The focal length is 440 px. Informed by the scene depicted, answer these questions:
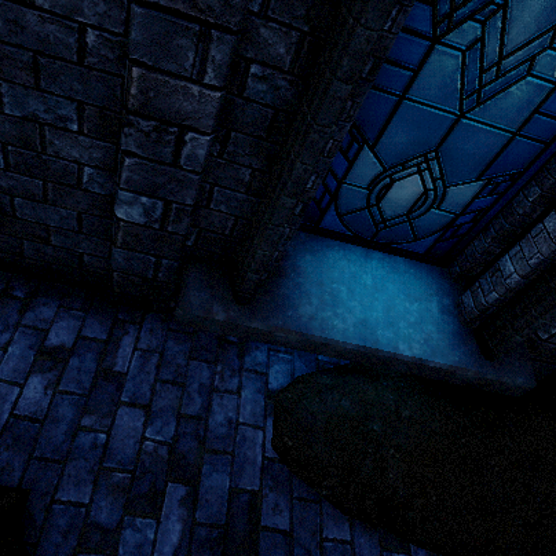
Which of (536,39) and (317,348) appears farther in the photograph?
(317,348)

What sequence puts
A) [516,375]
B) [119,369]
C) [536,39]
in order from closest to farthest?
[536,39]
[119,369]
[516,375]

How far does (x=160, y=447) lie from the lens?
2.69m

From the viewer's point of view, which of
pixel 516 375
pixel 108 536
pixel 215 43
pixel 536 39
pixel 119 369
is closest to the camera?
pixel 215 43

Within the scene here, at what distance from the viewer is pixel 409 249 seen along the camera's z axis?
3.27 metres

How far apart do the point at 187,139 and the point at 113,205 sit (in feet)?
2.37

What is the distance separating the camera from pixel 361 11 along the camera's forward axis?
1.42 m

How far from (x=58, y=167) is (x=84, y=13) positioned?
87 centimetres

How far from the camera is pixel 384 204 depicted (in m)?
2.93

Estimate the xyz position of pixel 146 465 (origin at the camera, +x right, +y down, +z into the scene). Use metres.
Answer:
(-0.76, 1.06, 2.61)

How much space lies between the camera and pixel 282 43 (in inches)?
68.3

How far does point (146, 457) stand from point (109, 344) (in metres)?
0.76

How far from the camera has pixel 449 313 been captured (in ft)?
10.5

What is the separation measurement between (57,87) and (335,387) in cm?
253

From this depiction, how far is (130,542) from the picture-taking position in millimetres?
2381

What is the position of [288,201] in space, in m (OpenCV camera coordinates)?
(0.05, -0.37, 2.05)

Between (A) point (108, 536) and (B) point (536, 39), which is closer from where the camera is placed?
(B) point (536, 39)

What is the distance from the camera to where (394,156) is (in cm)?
263

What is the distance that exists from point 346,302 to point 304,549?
143 cm

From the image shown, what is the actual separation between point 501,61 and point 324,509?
8.81ft

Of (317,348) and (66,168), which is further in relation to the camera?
(317,348)

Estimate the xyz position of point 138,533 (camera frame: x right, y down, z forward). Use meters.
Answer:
(-0.74, 1.32, 2.42)

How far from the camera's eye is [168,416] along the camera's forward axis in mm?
2810
